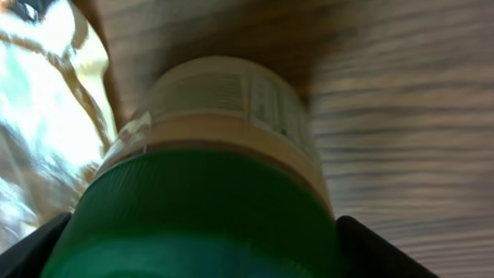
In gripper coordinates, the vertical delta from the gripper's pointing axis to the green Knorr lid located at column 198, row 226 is 1.1 in up.
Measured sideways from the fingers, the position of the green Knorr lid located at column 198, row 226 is 0.1 in left.
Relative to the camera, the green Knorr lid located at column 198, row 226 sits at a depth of 2.4 in.
